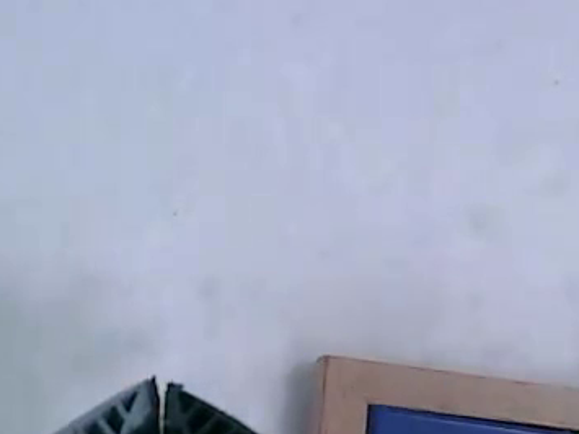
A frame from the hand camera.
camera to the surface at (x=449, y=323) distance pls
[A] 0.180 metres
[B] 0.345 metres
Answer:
[A]
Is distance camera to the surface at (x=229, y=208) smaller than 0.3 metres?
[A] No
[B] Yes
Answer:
[B]
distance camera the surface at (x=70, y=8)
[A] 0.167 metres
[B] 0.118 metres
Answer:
[A]
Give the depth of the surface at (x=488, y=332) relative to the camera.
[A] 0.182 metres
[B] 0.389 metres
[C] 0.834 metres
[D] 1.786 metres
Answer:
[A]
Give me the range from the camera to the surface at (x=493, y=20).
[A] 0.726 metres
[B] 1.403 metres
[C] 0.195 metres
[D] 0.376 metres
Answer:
[C]
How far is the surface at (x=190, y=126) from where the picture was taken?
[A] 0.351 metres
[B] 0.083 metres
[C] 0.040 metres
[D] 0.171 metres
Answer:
[D]
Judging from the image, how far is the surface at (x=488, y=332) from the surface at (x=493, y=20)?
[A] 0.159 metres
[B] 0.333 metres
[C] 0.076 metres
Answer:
[C]
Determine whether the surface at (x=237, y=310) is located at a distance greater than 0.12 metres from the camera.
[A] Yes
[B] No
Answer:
[A]
